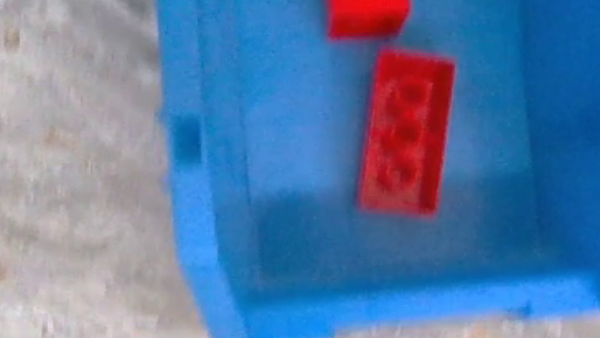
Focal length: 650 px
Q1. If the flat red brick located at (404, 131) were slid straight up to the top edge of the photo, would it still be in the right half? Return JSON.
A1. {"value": "yes"}

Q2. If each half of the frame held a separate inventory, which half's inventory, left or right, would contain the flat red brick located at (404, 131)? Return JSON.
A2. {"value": "right"}

